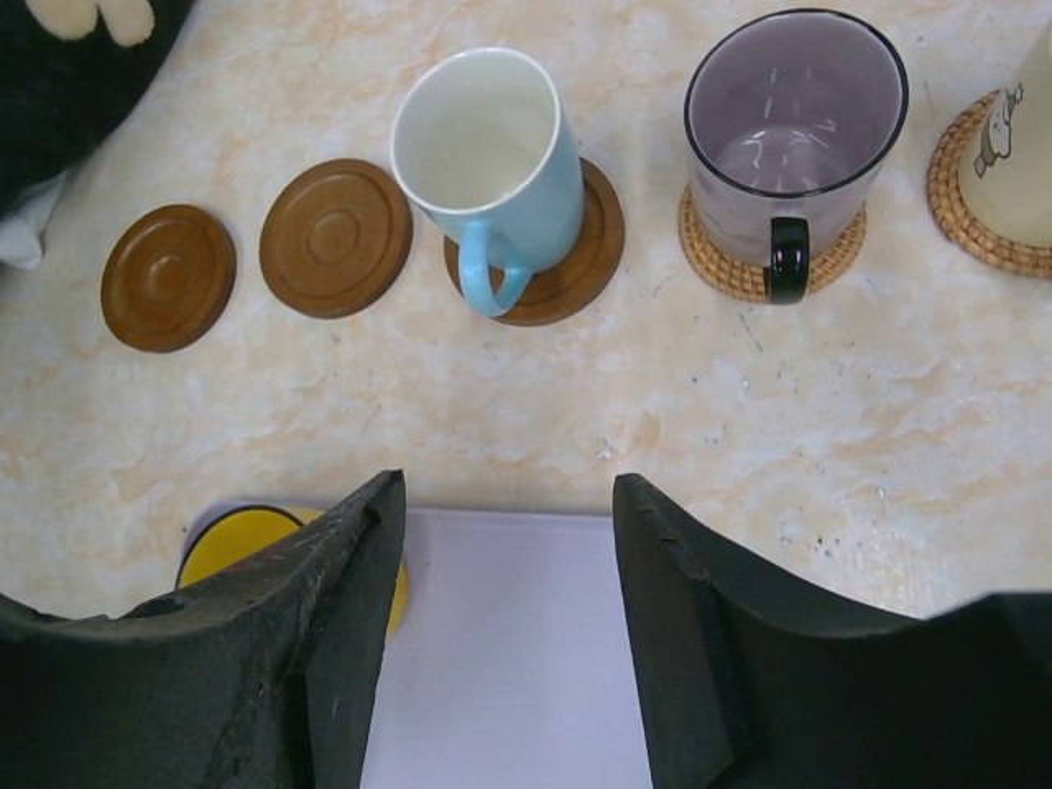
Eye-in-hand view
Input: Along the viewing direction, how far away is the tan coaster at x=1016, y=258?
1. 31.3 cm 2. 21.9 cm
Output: 1. 31.3 cm
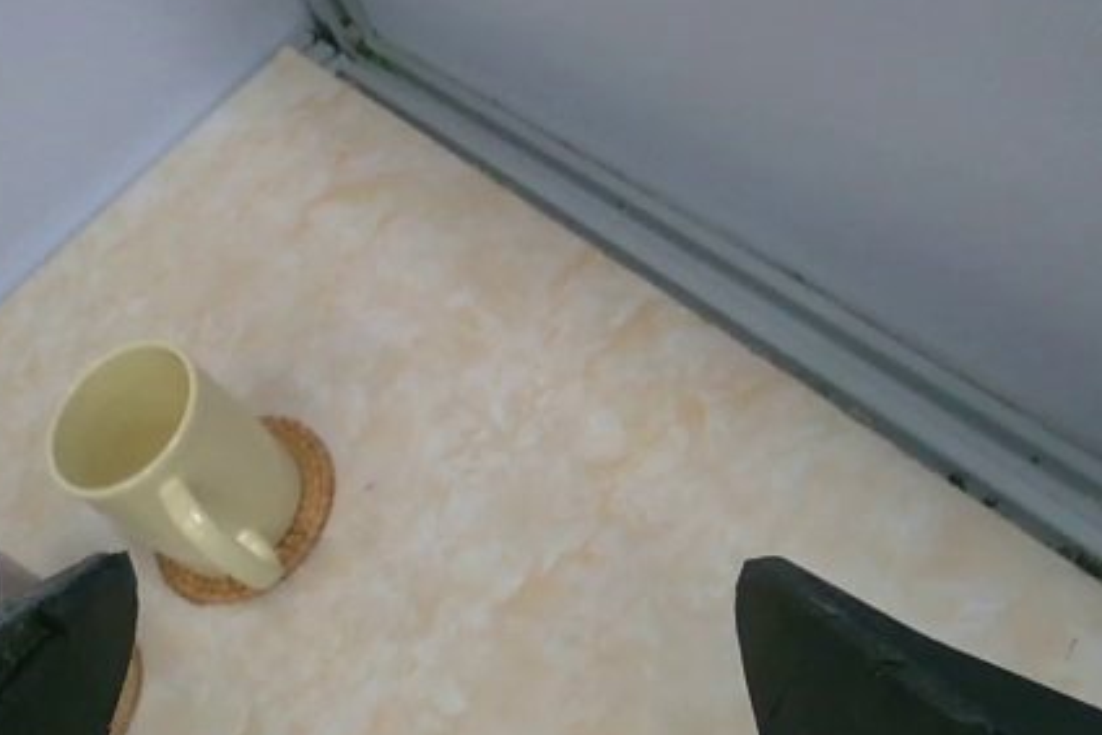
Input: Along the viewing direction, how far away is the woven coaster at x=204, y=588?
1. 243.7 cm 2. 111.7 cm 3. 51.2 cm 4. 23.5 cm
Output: 3. 51.2 cm
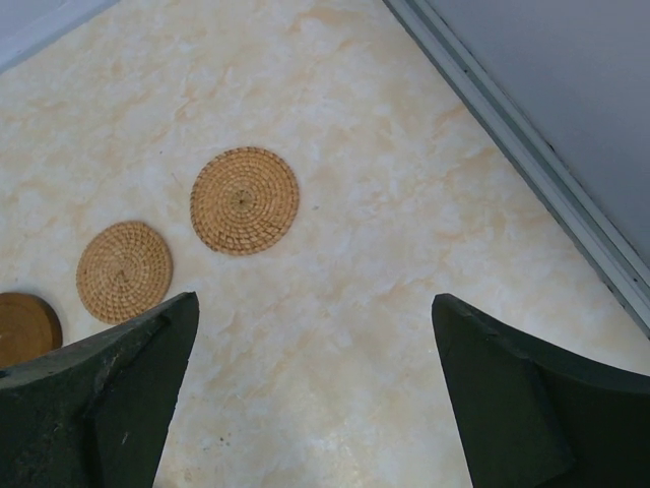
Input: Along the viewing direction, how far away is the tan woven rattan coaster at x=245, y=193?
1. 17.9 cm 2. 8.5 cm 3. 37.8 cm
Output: 3. 37.8 cm
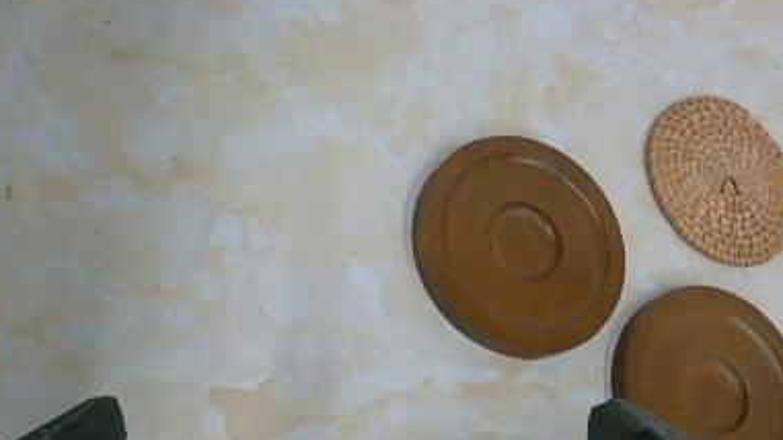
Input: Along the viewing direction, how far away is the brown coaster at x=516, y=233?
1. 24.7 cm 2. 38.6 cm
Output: 2. 38.6 cm
